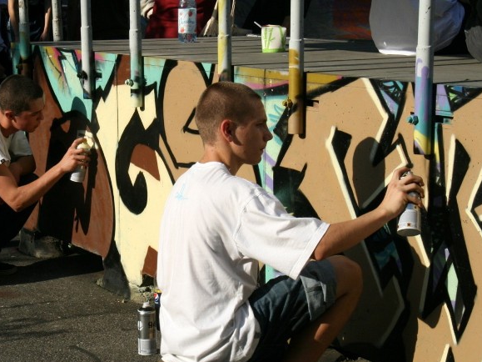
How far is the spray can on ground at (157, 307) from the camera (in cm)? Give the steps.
Opposite edges: (158, 289), (157, 330)
Actual size ≈ 19.4 cm
Size in pixels = sqrt((158 - 157)^2 + (330 - 289)^2) = 41 px
Focal length ≈ 1020 px
Distance = focal length * actual size / size in pixels = 1020 * 19.4 / 41 = 482.6 cm
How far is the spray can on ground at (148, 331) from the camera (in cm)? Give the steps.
Opposite edges: (146, 301), (147, 355)
Actual size ≈ 26.2 cm
Size in pixels = sqrt((147 - 146)^2 + (355 - 301)^2) = 54 px
Distance = focal length * actual size / size in pixels = 1020 * 26.2 / 54 = 494.9 cm
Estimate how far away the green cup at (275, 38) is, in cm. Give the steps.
Opposite edges: (273, 25), (273, 52)
Actual size ≈ 16.5 cm
Size in pixels = 52 - 25 = 27 px
Distance = focal length * actual size / size in pixels = 1020 * 16.5 / 27 = 623.3 cm
